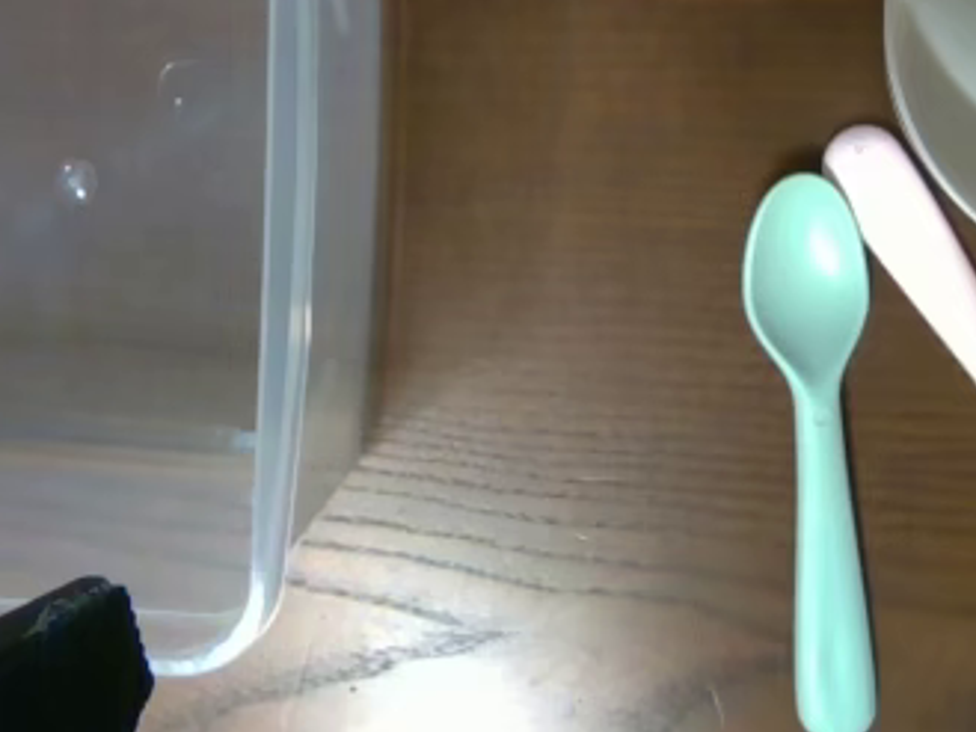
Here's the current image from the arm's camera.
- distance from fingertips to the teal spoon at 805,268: 7.2 in
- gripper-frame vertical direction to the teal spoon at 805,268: down
